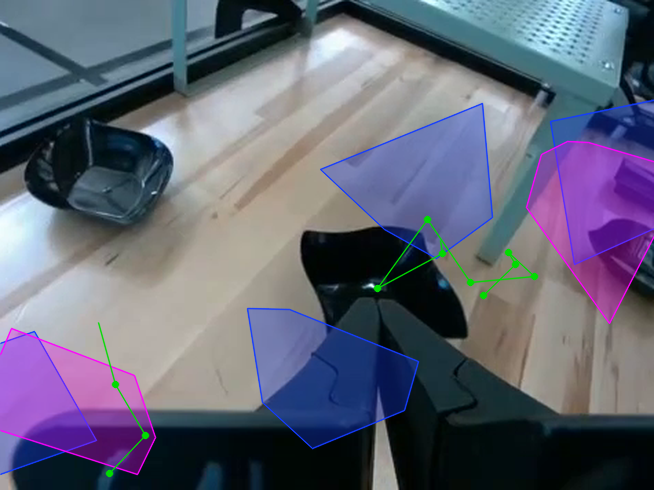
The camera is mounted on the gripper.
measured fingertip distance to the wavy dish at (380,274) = 199 mm
